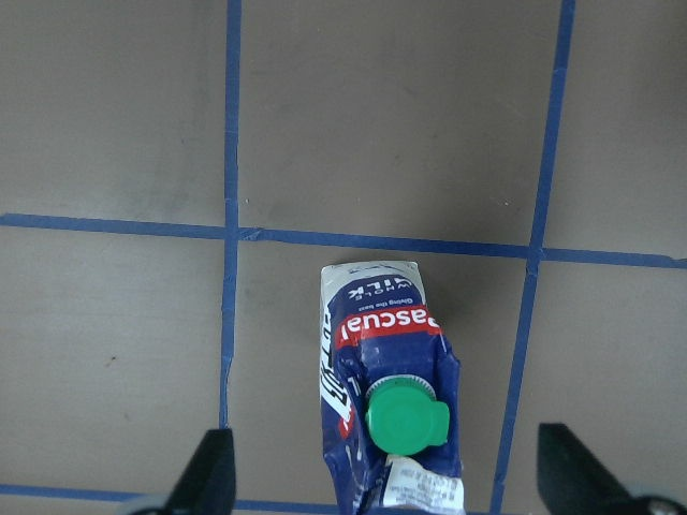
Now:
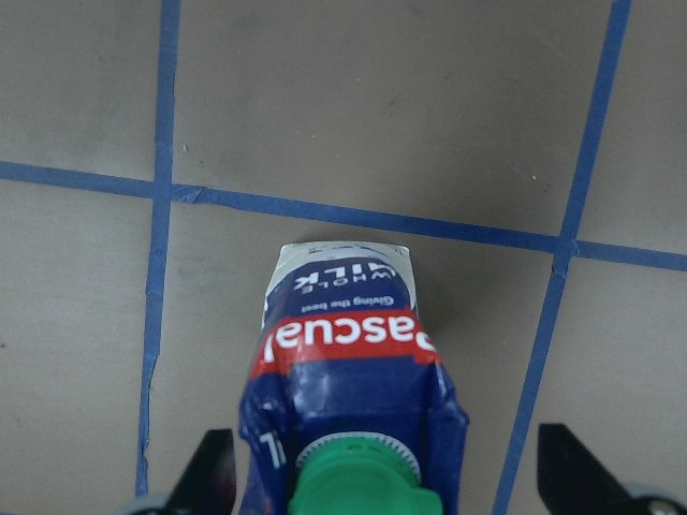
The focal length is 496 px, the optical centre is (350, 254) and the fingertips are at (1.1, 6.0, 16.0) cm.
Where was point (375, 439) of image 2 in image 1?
[409, 377]
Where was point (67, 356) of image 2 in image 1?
[162, 363]
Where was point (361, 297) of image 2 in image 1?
[393, 300]
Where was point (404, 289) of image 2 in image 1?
[417, 292]
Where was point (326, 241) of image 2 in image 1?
[357, 263]
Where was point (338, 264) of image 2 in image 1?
[374, 280]
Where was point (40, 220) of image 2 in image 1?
[140, 261]
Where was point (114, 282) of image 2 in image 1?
[197, 304]
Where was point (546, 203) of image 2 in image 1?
[517, 222]
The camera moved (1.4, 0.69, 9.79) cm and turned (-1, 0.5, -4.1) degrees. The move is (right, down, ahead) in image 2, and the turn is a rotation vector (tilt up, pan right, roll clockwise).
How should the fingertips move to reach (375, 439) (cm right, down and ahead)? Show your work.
Same point in image 1: (409, 377)
Lens distortion: small
With the camera's turn undone = (409, 377) rotated by (1, -0.5, 4.1) degrees = (396, 371)
Disparity in y = 371 − 439 = -68 px
Pixels from centre = 371 − 254 = 117 px
Depth = (focal length × move down − pixels from centre × move ahead) / disparity = (496 × 0.69 − 117 × 9.79) / (-68) = (342.24 − 1145.43) / (-68) = -803.19 / (-68) = 11.8 cm
Right of the camera = (x − centre x) × depth / focal length = (375 − 350) × 11.8 / 496 = 0.6 cm
Down from the camera = (y − centre y) × depth / focal length = (439 − 254) × 11.8 / 496 = 4.4 cm
Offset = (right, down, depth) − fingertips = (0.6, 4.4, 11.8) − (1.1, 6.0, 16.0) = (-0.5, -1.6, -4.2) cm
If I closed now, would that point be between the fingertips? no
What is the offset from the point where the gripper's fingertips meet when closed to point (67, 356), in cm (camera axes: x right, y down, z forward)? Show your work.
Same point in image 1: (162, 363)
Lens distortion: small
With the camera's turn undone = (162, 363) rotated by (1, -0.5, 4.1) degrees = (151, 340)
Disparity in x = 151 − 67 = 84 px
Pixels from centre = 151 − 350 = -199 px
Depth = (focal length × move right − pixels from centre × move ahead) / disparity = (496 × 1.4 − (-199) × 9.79) / 84 = (694.4 − (-1948.21)) / 84 = 2642.61 / 84 = 31.5 cm
Right of the camera = (x − centre x) × depth / focal length = (67 − 350) × 31.5 / 496 = -18.0 cm
Down from the camera = (y − centre y) × depth / focal length = (356 − 254) × 31.5 / 496 = 6.5 cm
Offset = (right, down, depth) − fingertips = (-18.0, 6.5, 31.5) − (1.1, 6.0, 16.0) = (-19.1, 0.5, 15.5) cm
If I closed now, would that point be between the fingertips? no
